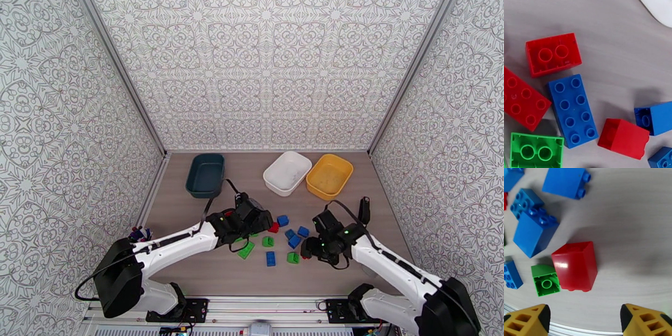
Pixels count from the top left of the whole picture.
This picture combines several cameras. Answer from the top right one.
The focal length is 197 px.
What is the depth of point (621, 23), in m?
0.23
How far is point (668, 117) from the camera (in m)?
0.21
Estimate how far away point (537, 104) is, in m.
0.17
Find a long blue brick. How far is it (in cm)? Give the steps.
Pixel: (572, 111)
Edge pixels: (562, 78), (582, 144)
Size in the image = sqrt((582 - 562)^2 + (144 - 78)^2) = 69 px
Real size: about 6.4 cm
Distance from the camera = focal length * real size / size in the image = 197 * 6.4 / 69 = 18.3 cm
